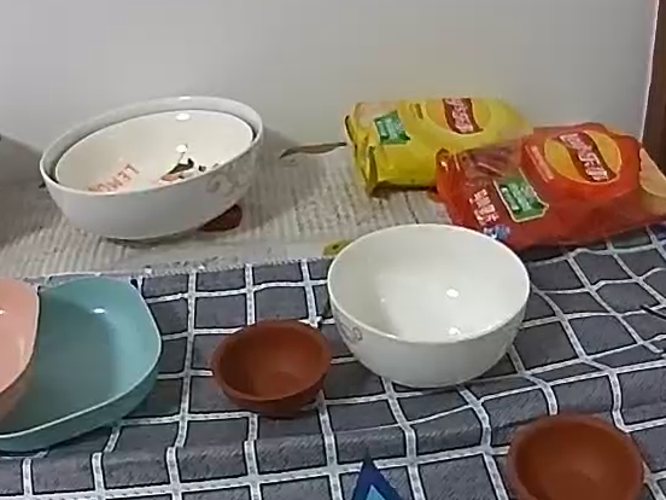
Tell me the width of the white bowl at 427,304 in the real world. In centimeters, please. Answer in JSON.
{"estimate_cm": 12}
What's the z-distance of the teal plate at 99,348 from the camera in centimeters? Answer in JSON.
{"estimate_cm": 49}
